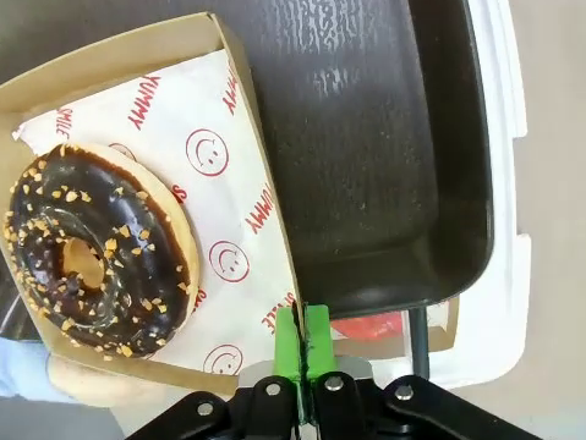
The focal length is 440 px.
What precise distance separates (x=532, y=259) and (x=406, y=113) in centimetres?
31.7

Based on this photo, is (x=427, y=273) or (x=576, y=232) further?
(x=576, y=232)

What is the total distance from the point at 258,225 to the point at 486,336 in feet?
1.288

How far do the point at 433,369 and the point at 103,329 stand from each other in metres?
0.400

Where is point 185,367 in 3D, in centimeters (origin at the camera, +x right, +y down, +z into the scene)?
(-4.8, 6.8, 19.1)

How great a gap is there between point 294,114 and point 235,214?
0.218 ft

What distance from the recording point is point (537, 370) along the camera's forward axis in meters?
0.478

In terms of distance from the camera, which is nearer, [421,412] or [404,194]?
[421,412]

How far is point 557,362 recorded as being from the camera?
0.472m

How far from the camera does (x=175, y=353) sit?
0.190 meters

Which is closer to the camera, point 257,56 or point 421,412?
point 421,412

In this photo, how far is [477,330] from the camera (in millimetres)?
453

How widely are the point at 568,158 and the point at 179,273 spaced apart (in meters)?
0.402

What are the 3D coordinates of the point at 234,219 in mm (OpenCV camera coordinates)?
(-22, 0, 166)

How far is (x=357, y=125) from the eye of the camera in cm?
20.6

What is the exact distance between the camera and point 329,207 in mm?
221

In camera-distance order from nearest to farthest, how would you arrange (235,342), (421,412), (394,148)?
(421,412)
(235,342)
(394,148)

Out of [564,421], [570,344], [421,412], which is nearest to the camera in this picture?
[421,412]

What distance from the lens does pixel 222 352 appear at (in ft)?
0.612

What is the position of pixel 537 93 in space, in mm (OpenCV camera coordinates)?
(234, -117, 366)

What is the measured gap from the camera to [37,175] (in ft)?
0.485

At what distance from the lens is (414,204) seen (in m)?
0.216

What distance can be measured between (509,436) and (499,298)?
1.301ft
